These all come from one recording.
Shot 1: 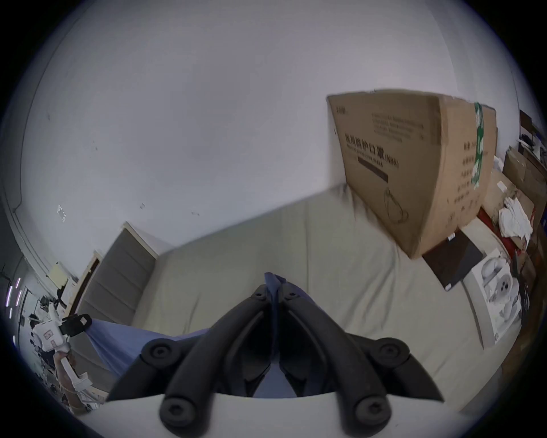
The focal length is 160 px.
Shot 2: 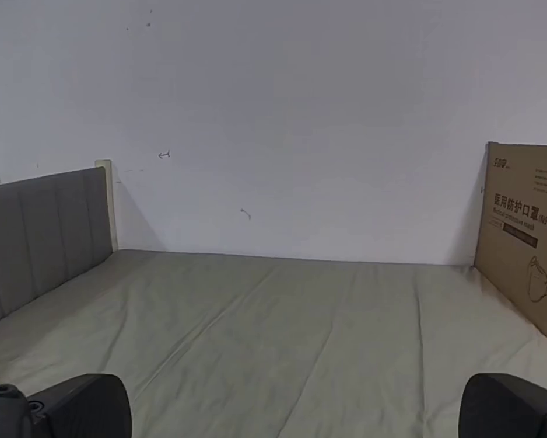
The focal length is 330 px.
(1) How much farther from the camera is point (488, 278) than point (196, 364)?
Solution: Approximately 41.4 centimeters.
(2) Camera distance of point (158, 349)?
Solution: Its depth is about 66.1 centimeters.
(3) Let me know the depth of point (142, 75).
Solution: It's 120.5 centimeters away.
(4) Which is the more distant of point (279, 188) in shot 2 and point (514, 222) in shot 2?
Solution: Looks like point (279, 188) in shot 2.
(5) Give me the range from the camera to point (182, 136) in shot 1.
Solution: The camera is 66.2 centimeters from point (182, 136) in shot 1.
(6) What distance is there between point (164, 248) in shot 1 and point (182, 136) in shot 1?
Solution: Looks like 86.9 centimeters.
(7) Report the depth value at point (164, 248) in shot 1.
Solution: Estimated at 108.5 centimeters.
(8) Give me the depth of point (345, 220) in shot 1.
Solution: It's 67.7 centimeters away.
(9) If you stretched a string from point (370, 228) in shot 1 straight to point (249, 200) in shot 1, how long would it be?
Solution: Estimated: 64.7 centimeters.
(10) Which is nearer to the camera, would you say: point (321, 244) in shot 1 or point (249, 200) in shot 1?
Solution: Point (321, 244) in shot 1 is nearer the lens.
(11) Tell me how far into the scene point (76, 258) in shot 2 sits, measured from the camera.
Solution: It's about 105.5 centimeters away.
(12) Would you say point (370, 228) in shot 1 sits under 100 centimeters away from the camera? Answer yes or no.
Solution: yes
